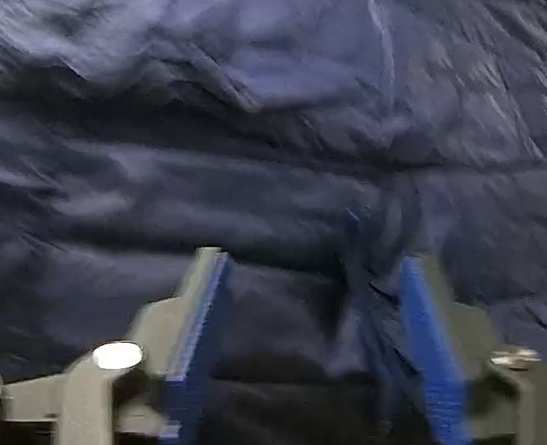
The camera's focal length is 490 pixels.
dist the spot at pixel <199, 226> to the spot at pixel <471, 98>?
A) 0.36 m B) 0.21 m
-> B)
Which object lies further away from the lens, the spot at pixel <486, 94> or the spot at pixel <281, 307>?
A) the spot at pixel <486, 94> B) the spot at pixel <281, 307>
-> A)
Does the spot at pixel <324, 6> lie beyond 0.2 m of the camera?
A) Yes B) No
-> A)
the camera and the spot at pixel <101, 162> more than 0.33 m apart?
A) Yes B) No
-> B)
Distance of the spot at pixel <404, 117> from the lens?
A) 0.27 m B) 0.70 m C) 0.44 m
-> A)
From the camera's point of view, is the spot at pixel <199, 226> or the spot at pixel <471, 98> farther away?
A) the spot at pixel <199, 226> B) the spot at pixel <471, 98>
-> B)
Distance from the spot at pixel <101, 162> to the spot at pixel <324, 6>?
A) 0.08 m B) 0.26 m C) 0.12 m D) 0.18 m
-> D)
